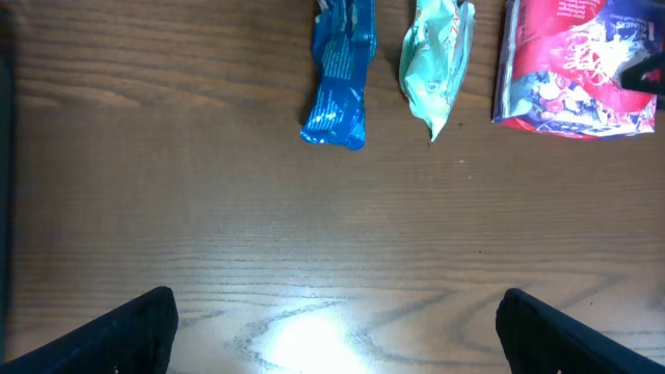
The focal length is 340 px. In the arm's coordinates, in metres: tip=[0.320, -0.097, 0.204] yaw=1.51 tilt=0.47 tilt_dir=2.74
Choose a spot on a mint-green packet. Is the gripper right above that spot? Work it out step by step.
Mint-green packet: at (440, 34)
Spot straight below the gripper: (294, 221)
Offset right in the image ≈ 0.116 m
Offset up in the image ≈ 0.158 m
Image right, in the arm's axes = (cos(yaw), sin(yaw)) = (cos(1.51), sin(1.51)) = (0.061, 0.998)
Image up, in the arm's axes = (-sin(yaw), cos(yaw)) = (-0.998, 0.061)
Move = offset right × image right + offset up × image up = 0.116 × (0.061, 0.998) + 0.158 × (-0.998, 0.061) = (-0.151, 0.125) m
New position = tip + move = (0.320, -0.097) + (-0.151, 0.125) = (0.169, 0.028) m
Length of the move = √((-0.151)² + 0.125²) = 0.196 m
Lined up (within 0.02 m)? 0.196 ≥ 0.02, so no
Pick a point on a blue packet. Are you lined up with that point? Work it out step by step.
Blue packet: at (345, 43)
Spot straight below the gripper: (294, 221)
Offset right in the image ≈ 0.038 m
Offset up in the image ≈ 0.149 m
Image right, in the arm's axes = (cos(yaw), sin(yaw)) = (cos(1.51), sin(1.51)) = (0.061, 0.998)
Image up, in the arm's axes = (-sin(yaw), cos(yaw)) = (-0.998, 0.061)
Move = offset right × image right + offset up × image up = 0.038 × (0.061, 0.998) + 0.149 × (-0.998, 0.061) = (-0.146, 0.047) m
New position = tip + move = (0.320, -0.097) + (-0.146, 0.047) = (0.174, -0.050) m
Length of the move = √((-0.146)² + 0.047²) = 0.153 m
Lined up (within 0.02 m)? 0.153 ≥ 0.02, so no
